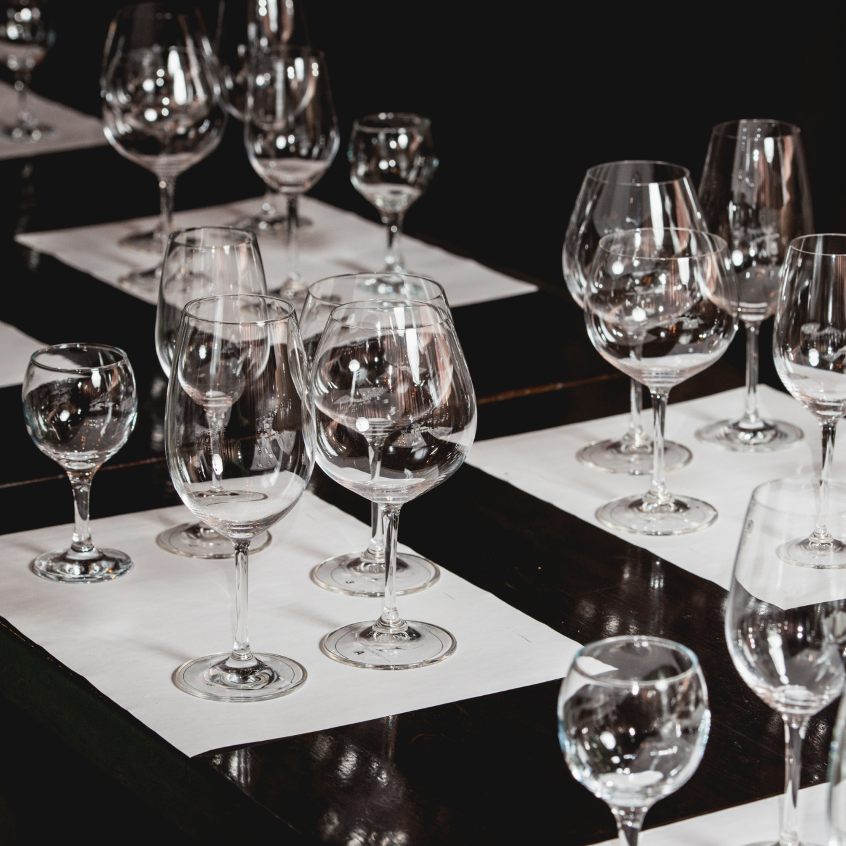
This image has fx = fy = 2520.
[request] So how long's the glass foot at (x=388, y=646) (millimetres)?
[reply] 74
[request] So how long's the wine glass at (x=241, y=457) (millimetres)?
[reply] 213
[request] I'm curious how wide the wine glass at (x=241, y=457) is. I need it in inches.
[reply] 3.0
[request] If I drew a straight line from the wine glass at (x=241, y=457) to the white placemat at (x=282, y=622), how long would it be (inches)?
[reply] 6.0
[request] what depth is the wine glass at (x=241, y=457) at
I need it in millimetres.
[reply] 1312
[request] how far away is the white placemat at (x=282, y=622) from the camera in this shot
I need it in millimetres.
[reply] 1430
